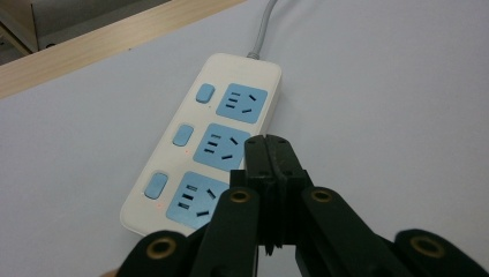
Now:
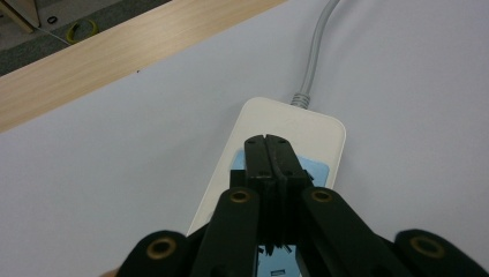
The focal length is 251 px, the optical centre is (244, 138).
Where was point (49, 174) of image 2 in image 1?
[51, 123]
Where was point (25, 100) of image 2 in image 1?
[32, 78]
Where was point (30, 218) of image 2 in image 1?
[34, 154]
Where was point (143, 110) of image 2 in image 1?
[131, 75]
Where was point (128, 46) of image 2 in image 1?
[121, 37]
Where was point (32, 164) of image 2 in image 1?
[38, 116]
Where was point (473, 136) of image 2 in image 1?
[383, 82]
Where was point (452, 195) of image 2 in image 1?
[367, 121]
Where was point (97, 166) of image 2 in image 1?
[92, 115]
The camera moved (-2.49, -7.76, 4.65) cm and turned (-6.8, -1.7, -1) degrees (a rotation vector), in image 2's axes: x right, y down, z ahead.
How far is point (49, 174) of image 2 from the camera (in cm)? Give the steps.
In image 1: (51, 123)
Lens distortion: small
With the camera's turn undone = (51, 123) rotated by (6.8, 1.7, 1) degrees = (60, 90)
Shift in y = 90 − 174 = -84 px
Pixels from centre = 90 − 138 = -48 px
Depth = (focal length × move down − pixels from centre × move ahead) ÷ shift = (251 × (-7.76) − (-48) × 4.65) ÷ (-84) = (-1947.76 − (-223.2)) ÷ (-84) = -1724.56 ÷ (-84) = 20.5 cm
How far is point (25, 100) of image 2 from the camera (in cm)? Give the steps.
In image 1: (32, 78)
Lens distortion: small
With the camera's turn undone = (32, 78) rotated by (6.8, 1.7, 1) degrees = (38, 44)
Shift in y = 44 − 100 = -56 px
Pixels from centre = 44 − 138 = -94 px
Depth = (focal length × move down − pixels from centre × move ahead) ÷ shift = (251 × (-7.76) − (-94) × 4.65) ÷ (-56) = (-1947.76 − (-437.1)) ÷ (-56) = -1510.66 ÷ (-56) = 27.0 cm
